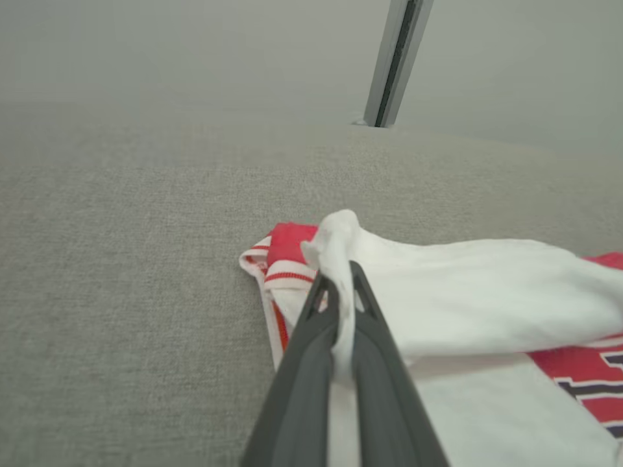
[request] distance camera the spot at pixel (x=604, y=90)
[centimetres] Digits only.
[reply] 62.9
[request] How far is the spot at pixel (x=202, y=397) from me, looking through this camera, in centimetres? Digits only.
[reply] 12.4
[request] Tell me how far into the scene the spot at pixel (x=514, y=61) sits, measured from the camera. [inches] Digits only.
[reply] 23.3
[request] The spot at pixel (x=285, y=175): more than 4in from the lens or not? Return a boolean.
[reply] true
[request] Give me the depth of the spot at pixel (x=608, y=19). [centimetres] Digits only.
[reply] 53.5
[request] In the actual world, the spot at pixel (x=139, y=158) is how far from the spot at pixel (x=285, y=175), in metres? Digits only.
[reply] 0.103
